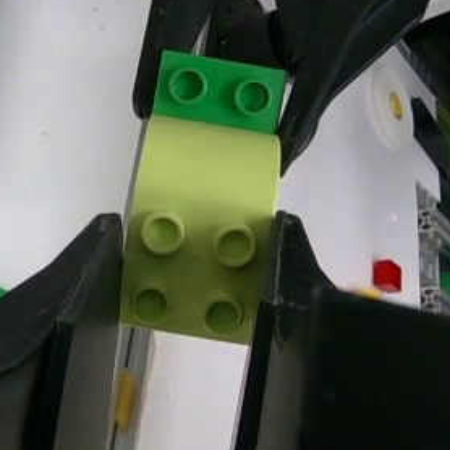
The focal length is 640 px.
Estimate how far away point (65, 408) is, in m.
0.084
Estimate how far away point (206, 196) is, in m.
0.137
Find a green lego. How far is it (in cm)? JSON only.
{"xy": [214, 91], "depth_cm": 14.8}
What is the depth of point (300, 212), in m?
0.673
